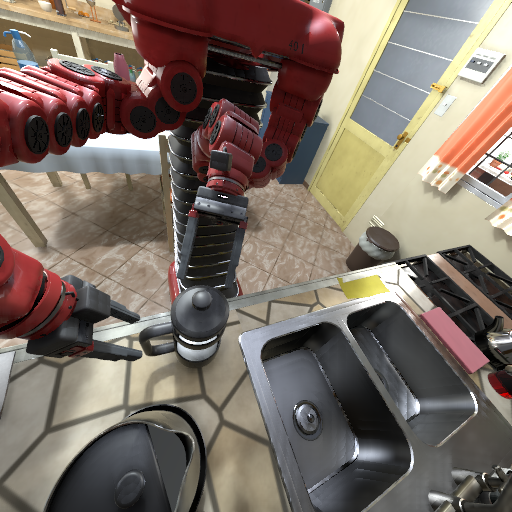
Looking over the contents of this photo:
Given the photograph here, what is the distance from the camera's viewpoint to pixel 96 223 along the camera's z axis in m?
1.773

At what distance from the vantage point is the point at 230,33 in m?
0.434

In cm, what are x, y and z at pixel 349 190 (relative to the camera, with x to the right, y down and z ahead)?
(105.1, -73.7, 239.4)

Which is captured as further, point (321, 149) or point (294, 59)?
point (321, 149)

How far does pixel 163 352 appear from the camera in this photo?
43.3cm

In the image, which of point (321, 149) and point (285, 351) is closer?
point (285, 351)

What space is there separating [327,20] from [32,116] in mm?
621

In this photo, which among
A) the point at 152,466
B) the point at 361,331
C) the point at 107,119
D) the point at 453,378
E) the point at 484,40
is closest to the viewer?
the point at 152,466

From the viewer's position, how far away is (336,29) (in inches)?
21.15

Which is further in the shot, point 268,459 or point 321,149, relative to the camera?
point 321,149

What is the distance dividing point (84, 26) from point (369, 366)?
168.70 inches

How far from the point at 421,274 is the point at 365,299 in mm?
629

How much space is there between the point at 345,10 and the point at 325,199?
6.039 feet

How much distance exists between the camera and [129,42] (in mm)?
2772

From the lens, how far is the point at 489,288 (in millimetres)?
1165

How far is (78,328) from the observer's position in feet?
0.775

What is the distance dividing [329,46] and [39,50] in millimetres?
4675

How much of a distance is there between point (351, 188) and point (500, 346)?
194.2cm

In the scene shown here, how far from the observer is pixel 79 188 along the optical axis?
6.515ft

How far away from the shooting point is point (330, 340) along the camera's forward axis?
0.659 metres

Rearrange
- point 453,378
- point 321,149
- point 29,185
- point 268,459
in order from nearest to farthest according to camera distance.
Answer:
point 268,459, point 453,378, point 29,185, point 321,149

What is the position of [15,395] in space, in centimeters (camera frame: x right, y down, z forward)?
(-42.5, 24.7, 37.6)

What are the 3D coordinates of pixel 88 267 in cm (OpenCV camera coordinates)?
(-118.7, 8.2, 150.9)
